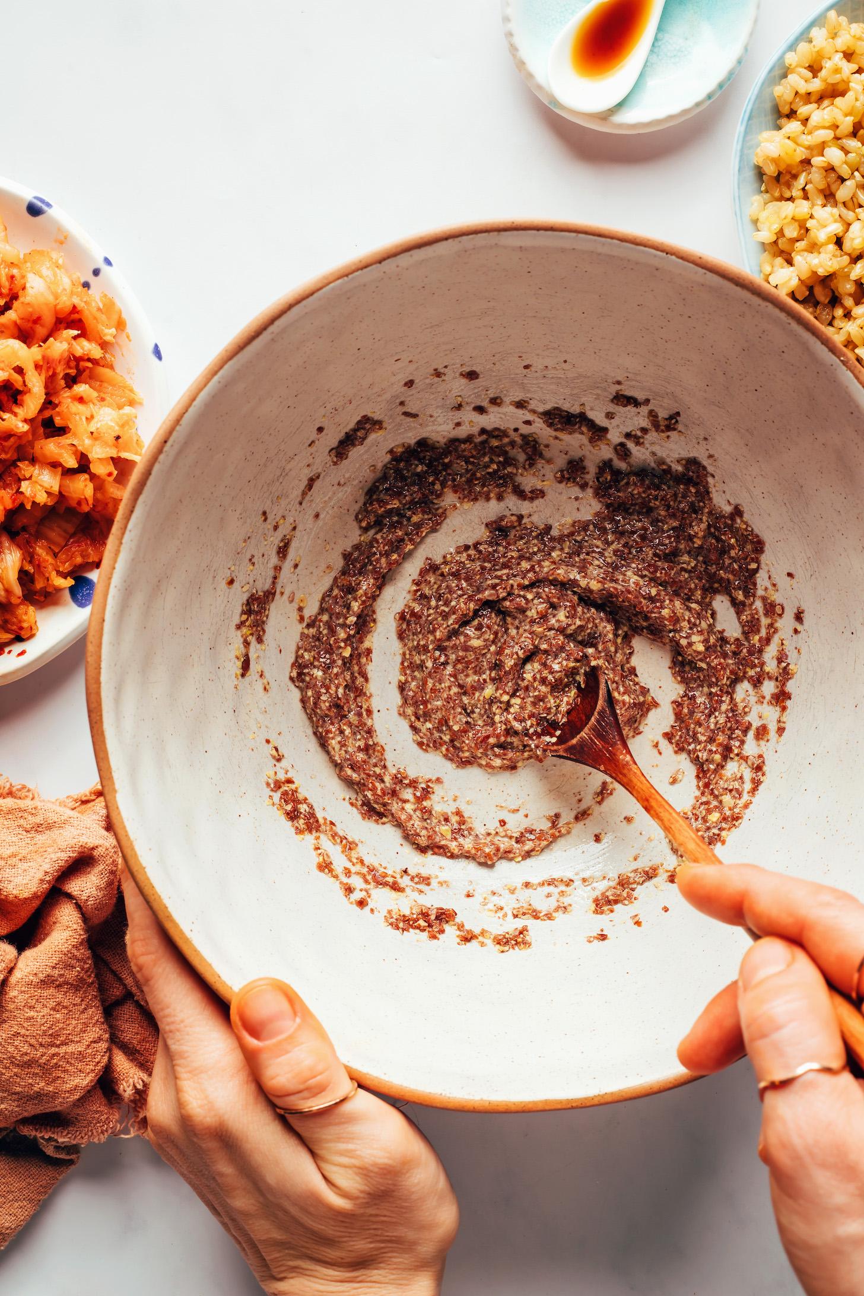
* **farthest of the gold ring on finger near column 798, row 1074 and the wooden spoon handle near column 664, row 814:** the wooden spoon handle
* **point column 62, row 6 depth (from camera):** 0.409 m
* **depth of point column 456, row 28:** 0.410 m
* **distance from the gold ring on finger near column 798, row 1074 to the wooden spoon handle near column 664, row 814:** 0.109 m
